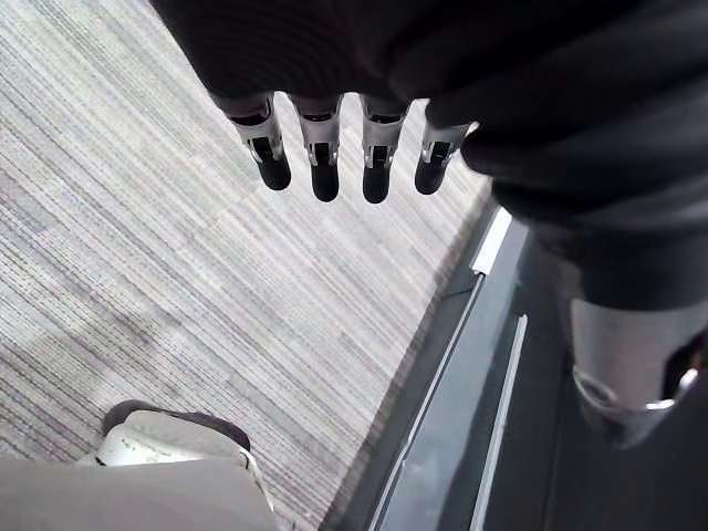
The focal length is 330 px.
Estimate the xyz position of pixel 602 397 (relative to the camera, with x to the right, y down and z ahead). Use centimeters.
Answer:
(6.1, 3.1, 8.7)

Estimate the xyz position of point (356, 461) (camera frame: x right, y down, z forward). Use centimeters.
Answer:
(-1.4, 32.3, 58.8)

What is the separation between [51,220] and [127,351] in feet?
0.673

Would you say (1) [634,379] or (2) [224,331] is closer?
(1) [634,379]

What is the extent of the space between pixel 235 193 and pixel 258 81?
0.588 meters

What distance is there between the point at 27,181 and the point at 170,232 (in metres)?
0.182

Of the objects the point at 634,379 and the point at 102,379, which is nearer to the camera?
the point at 634,379

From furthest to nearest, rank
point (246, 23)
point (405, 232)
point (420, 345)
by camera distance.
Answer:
point (405, 232)
point (420, 345)
point (246, 23)

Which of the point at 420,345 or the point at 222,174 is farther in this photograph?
the point at 420,345

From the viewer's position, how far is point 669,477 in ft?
1.629

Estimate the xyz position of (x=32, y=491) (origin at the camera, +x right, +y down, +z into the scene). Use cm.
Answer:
(-12.6, 8.1, 12.4)

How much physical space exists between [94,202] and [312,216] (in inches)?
13.93

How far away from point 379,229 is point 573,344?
72.4cm

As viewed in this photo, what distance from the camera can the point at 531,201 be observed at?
6.5 centimetres

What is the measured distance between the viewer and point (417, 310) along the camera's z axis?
0.788m

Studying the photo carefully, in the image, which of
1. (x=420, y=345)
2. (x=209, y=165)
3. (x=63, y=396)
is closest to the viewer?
(x=63, y=396)

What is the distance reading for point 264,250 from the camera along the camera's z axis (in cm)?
61.7

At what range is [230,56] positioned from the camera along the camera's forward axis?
7.3 cm

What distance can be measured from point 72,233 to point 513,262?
0.807 m

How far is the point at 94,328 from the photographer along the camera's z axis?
1.466 feet

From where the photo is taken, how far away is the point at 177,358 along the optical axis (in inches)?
19.25

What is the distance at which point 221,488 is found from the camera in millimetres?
180

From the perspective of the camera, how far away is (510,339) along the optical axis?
0.688 meters
